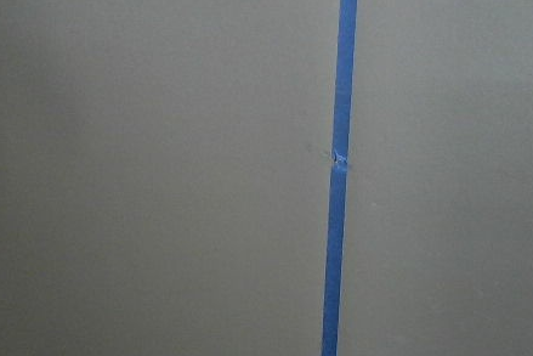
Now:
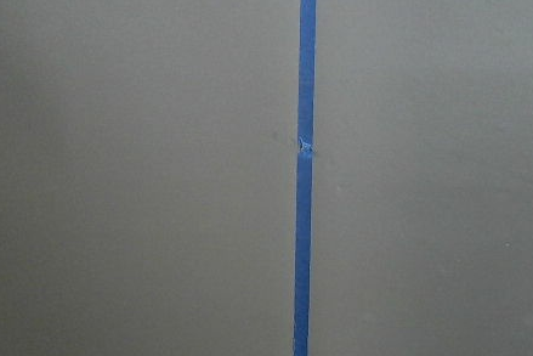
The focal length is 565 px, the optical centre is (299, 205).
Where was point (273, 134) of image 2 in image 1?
[307, 145]
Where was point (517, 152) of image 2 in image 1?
out of view
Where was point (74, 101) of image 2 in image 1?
[98, 105]
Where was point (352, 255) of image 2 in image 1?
[385, 275]
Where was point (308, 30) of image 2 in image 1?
[348, 37]
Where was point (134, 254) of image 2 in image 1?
[156, 267]
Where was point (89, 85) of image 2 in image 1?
[113, 89]
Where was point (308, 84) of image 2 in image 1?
[346, 94]
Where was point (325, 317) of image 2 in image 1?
[355, 338]
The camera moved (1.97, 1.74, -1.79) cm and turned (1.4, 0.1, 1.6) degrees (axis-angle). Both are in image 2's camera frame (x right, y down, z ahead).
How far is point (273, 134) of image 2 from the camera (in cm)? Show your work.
Match in image 1: (307, 145)
Lens distortion: small
Without the rotation = (307, 145) rotated by (-1.4, -0.1, -1.6) degrees = (305, 159)
Disparity in x = 305 - 273 = 32 px
Pixels from centre = 305 - 299 = 6 px
Depth = (focal length * move right - pixels from centre * move ahead) / disparity = (565 * 1.97 - 6 * (-1.79)) / 32 = (1113.05 - (-10.74)) / 32 = 1123.79 / 32 = 35.1 cm
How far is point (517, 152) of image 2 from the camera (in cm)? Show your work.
Match in image 1: out of view, so can't triangulate
Depth: about 36.2 cm
